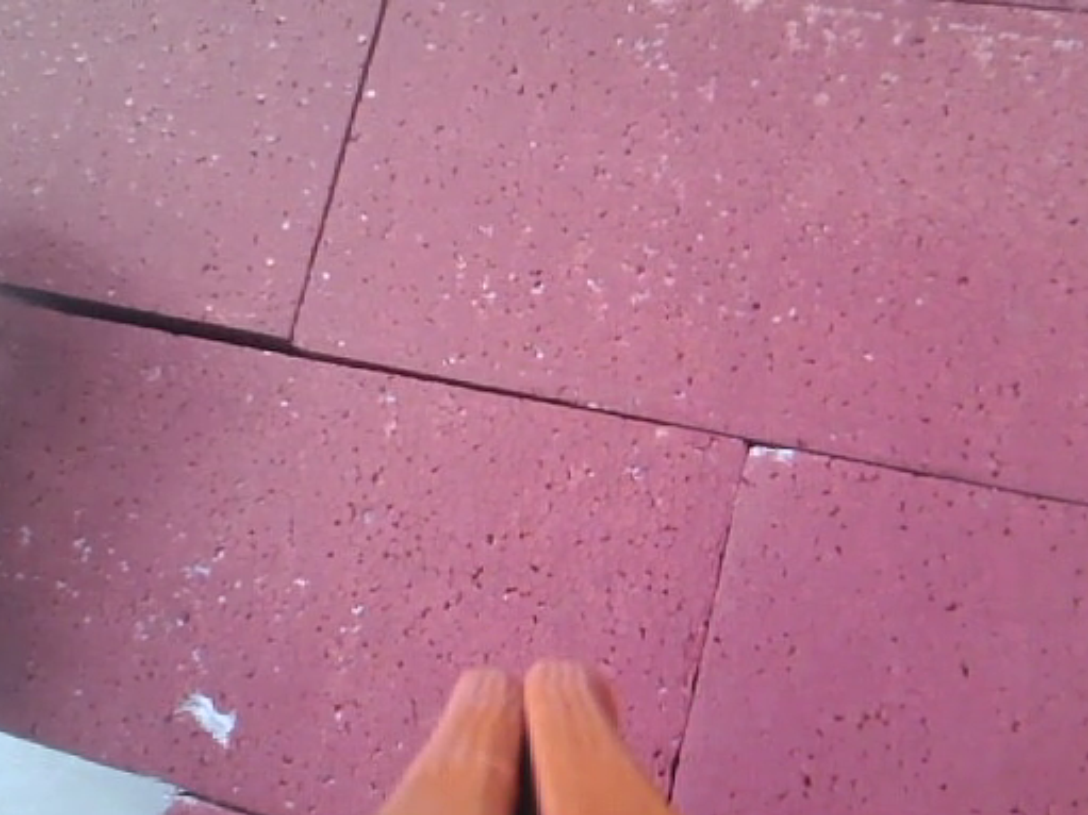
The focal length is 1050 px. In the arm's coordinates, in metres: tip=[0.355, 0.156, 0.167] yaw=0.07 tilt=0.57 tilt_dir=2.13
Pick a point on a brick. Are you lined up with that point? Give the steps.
Brick: at (954, 722)
Going straight down, the gripper lands at: (683, 676)
Gap right in the picture ≈ 0.060 m
Gap up in the picture ≈ -0.007 m
Picture right, in the arm's axes = (cos(yaw), sin(yaw)) = (cos(0.07), sin(0.07)) = (0.998, 0.070)
Picture up, in the arm's axes = (-sin(yaw), cos(yaw)) = (-0.070, 0.998)
Move = gap right × picture right + gap up × picture up = 0.060 × (0.998, 0.070) + (-0.007) × (-0.070, 0.998) = (0.060, -0.003) m
Target = tip + move = (0.355, 0.156) + (0.060, -0.003) = (0.415, 0.153) m
Distance to move = √(0.060² + (-0.003)²) = 0.060 m
Lined up (within 0.02 m)? 0.060 ≥ 0.02, so no
